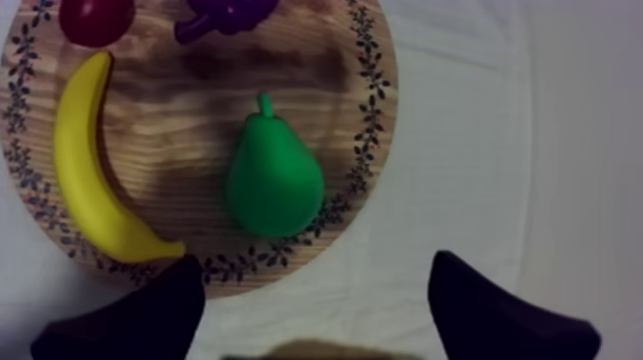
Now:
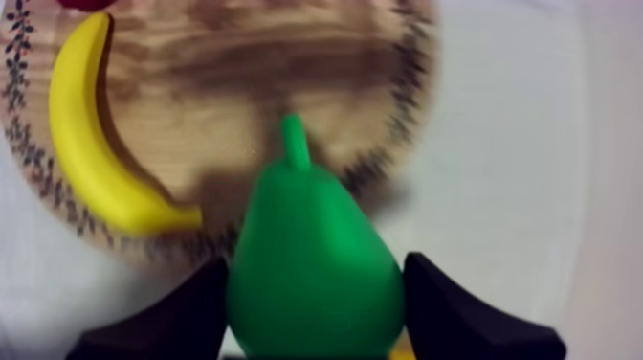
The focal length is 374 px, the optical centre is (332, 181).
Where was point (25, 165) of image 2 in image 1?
[22, 186]
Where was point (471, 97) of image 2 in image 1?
[426, 150]
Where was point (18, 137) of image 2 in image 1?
[17, 159]
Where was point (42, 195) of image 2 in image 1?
[37, 215]
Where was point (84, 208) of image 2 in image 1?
[77, 231]
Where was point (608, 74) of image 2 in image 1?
[556, 130]
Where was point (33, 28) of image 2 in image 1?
[36, 55]
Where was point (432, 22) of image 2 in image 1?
[398, 85]
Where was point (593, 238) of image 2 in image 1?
[533, 276]
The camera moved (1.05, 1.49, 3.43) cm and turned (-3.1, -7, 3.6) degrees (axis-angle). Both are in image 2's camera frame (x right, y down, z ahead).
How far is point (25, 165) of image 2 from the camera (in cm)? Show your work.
In image 1: (22, 186)
Lens distortion: too large to triangulate
Estimated depth ≈ 17.7 cm
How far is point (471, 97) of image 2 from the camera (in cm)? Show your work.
In image 1: (426, 150)
Lens distortion: too large to triangulate
Estimated depth ≈ 26.1 cm
